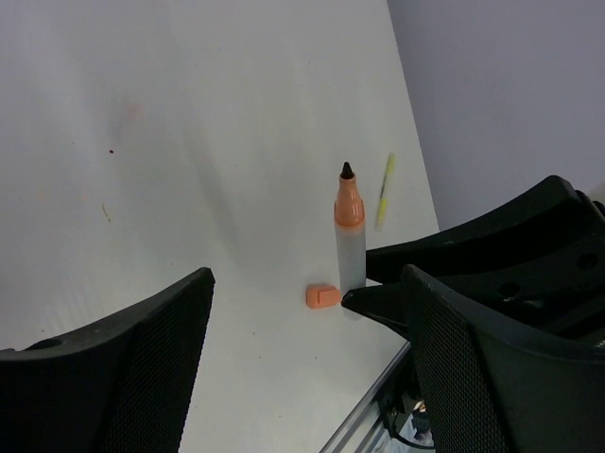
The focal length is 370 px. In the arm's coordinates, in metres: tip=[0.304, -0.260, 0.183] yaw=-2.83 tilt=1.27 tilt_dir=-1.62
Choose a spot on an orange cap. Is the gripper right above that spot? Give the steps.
Orange cap: at (321, 297)
Going straight down, the gripper lands at: (121, 292)
Error right in the picture ~ 0.206 m
Error up in the picture ~ 0.002 m
Picture right, in the arm's axes = (cos(yaw), sin(yaw)) = (cos(-2.83), sin(-2.83)) = (-0.952, -0.307)
Picture up, in the arm's axes = (-sin(yaw), cos(yaw)) = (0.307, -0.952)
Move = error right * picture right + error up * picture up = 0.206 * (-0.952, -0.307) + 0.002 * (0.307, -0.952) = (-0.195, -0.065) m
New position = tip + move = (0.304, -0.260) + (-0.195, -0.065) = (0.109, -0.325) m
Distance to move = sqrt((-0.195)**2 + (-0.065)**2) = 0.206 m
Lined up (within 0.02 m)? 0.206 >= 0.02, so no
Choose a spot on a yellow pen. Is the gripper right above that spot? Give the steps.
Yellow pen: at (385, 192)
Going straight down, the gripper lands at: (121, 292)
Error right in the picture ~ 0.373 m
Error up in the picture ~ 0.166 m
Picture right, in the arm's axes = (cos(yaw), sin(yaw)) = (cos(-2.83), sin(-2.83)) = (-0.952, -0.307)
Picture up, in the arm's axes = (-sin(yaw), cos(yaw)) = (0.307, -0.952)
Move = error right * picture right + error up * picture up = 0.373 * (-0.952, -0.307) + 0.166 * (0.307, -0.952) = (-0.304, -0.273) m
New position = tip + move = (0.304, -0.260) + (-0.304, -0.273) = (0.000, -0.533) m
Distance to move = sqrt((-0.304)**2 + (-0.273)**2) = 0.409 m
Lined up (within 0.02 m)? 0.409 >= 0.02, so no
